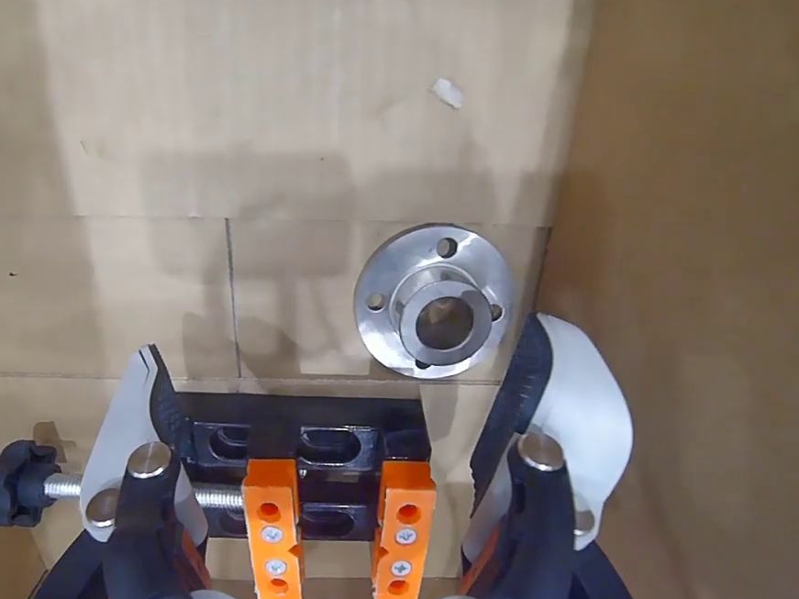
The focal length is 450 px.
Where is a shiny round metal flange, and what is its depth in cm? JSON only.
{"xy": [436, 291], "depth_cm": 14.2}
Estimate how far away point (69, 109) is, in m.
0.14
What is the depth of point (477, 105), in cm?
13.8
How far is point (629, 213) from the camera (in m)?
0.11
